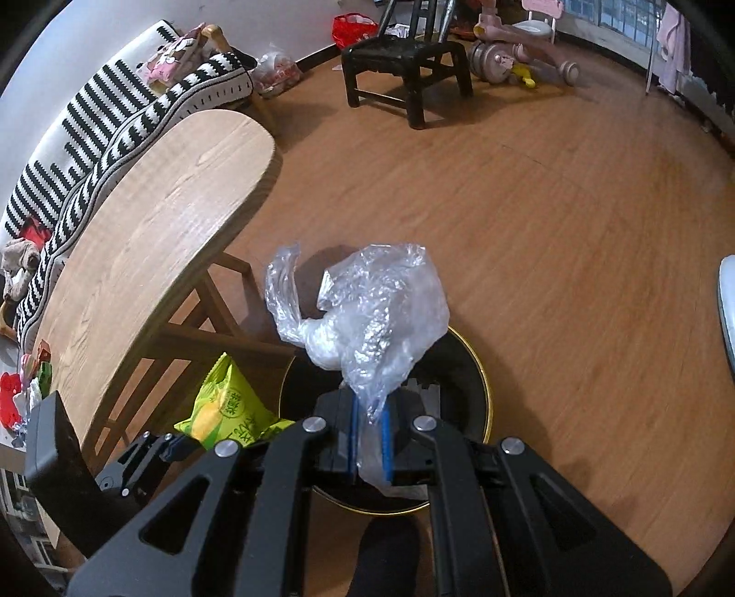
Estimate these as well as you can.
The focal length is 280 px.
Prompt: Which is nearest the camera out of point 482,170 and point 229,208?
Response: point 229,208

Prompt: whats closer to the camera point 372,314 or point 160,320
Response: point 372,314

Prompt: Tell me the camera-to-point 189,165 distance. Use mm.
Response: 258

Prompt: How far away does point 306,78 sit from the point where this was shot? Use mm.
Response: 1371

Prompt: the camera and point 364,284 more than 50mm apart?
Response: yes

